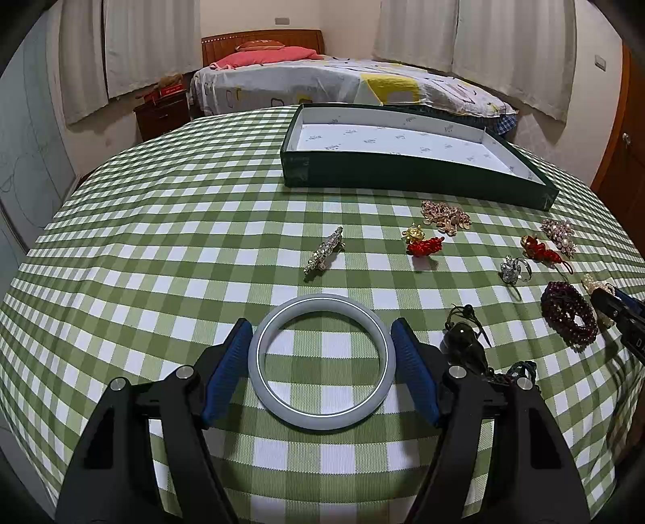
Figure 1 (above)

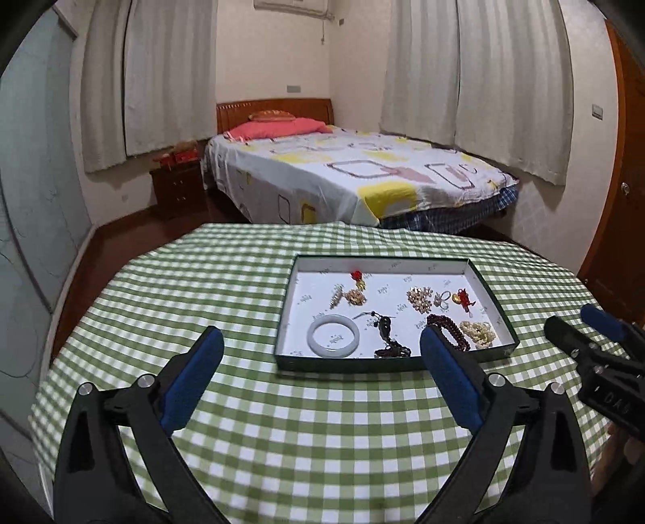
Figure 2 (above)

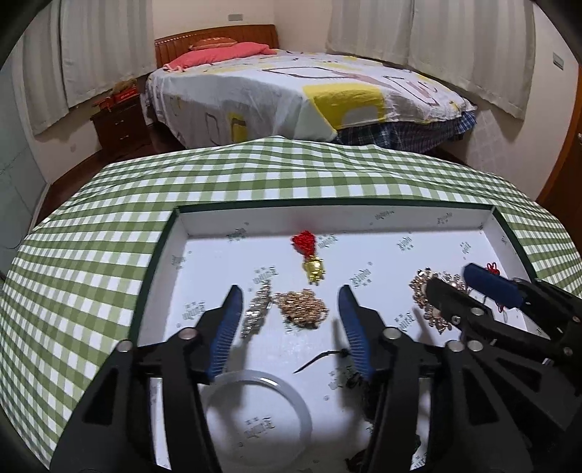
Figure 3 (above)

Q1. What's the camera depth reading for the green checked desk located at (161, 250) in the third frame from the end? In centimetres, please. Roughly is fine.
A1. approx. 16 cm

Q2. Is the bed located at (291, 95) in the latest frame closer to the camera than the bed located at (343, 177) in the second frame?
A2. yes

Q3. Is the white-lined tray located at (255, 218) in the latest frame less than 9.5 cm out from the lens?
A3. no

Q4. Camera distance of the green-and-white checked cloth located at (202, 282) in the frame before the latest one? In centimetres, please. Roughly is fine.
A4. approx. 41 cm

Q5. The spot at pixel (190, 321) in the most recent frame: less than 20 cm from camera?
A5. yes

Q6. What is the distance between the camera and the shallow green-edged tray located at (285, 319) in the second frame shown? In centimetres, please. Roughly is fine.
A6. approx. 33 cm

